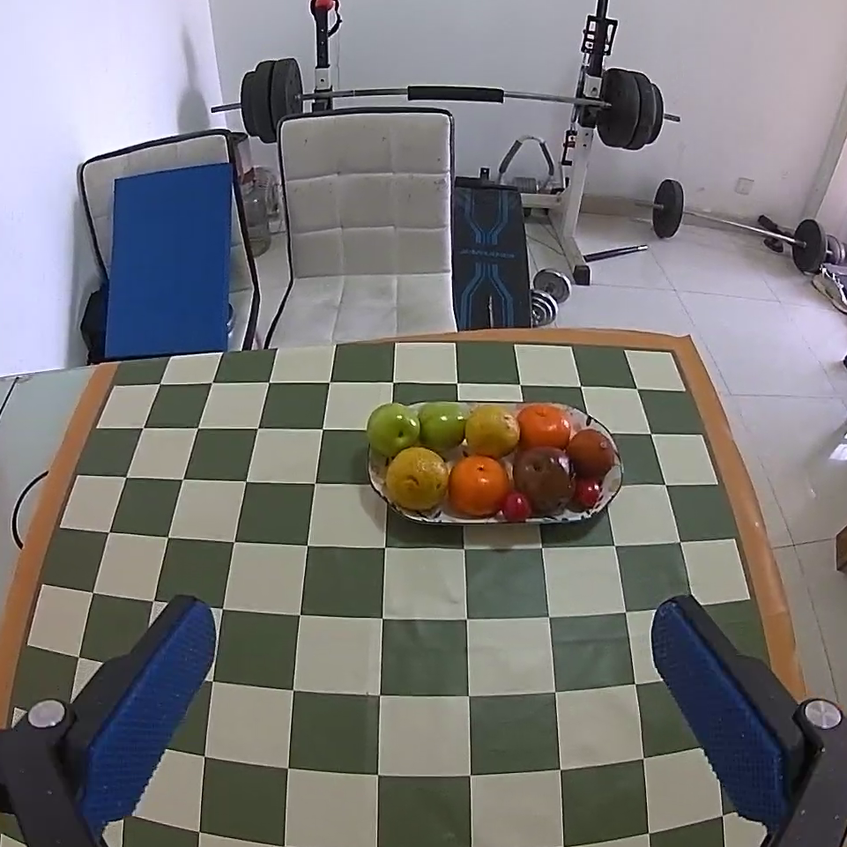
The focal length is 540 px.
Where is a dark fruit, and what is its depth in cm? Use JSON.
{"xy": [544, 480], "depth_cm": 51.0}
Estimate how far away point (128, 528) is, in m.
0.531
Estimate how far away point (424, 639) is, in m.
0.474
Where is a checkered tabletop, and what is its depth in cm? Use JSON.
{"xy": [339, 637], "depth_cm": 47.3}
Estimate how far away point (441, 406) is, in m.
0.569
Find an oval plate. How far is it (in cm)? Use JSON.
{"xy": [392, 501], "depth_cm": 52.7}
